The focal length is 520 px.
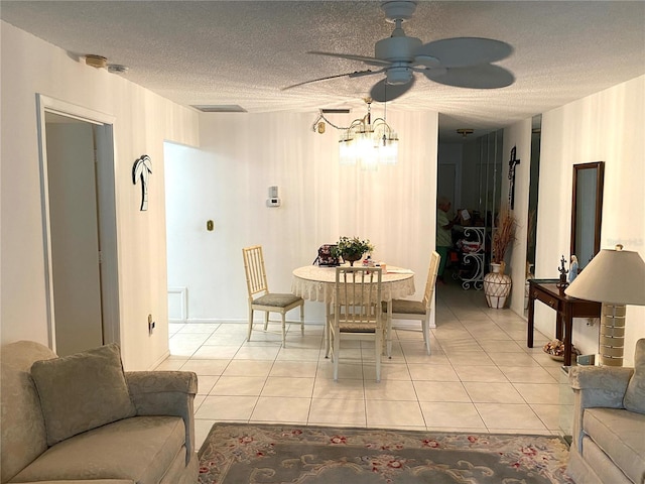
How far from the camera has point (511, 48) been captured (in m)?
2.73

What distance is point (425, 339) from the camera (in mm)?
4953

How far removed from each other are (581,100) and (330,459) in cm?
384

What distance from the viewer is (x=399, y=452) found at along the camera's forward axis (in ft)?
10.1

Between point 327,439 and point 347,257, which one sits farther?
point 347,257

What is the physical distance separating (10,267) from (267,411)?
6.31ft

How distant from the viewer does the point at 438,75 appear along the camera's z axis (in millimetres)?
2631

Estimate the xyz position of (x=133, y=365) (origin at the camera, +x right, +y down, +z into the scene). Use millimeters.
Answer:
(-1521, 994, 4156)

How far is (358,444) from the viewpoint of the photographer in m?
3.18

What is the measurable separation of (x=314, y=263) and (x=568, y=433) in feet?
9.71

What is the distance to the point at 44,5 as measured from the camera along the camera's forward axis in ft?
7.67

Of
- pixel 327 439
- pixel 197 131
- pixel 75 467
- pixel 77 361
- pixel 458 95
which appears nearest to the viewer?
pixel 75 467

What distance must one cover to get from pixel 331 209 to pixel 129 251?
2459mm

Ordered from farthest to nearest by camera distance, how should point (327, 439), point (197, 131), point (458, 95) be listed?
point (197, 131)
point (458, 95)
point (327, 439)

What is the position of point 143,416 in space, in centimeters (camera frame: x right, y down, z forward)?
(-89, 87, 256)

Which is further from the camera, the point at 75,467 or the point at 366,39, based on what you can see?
the point at 366,39

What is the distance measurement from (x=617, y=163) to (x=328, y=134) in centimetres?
288

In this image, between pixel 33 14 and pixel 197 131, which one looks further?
pixel 197 131

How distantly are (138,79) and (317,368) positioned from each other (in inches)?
110

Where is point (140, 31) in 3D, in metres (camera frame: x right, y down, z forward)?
(-0.96, -1.11, 2.73)

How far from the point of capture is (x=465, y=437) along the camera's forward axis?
328 centimetres

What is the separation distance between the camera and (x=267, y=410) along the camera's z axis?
3.67m

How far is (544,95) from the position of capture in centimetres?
445
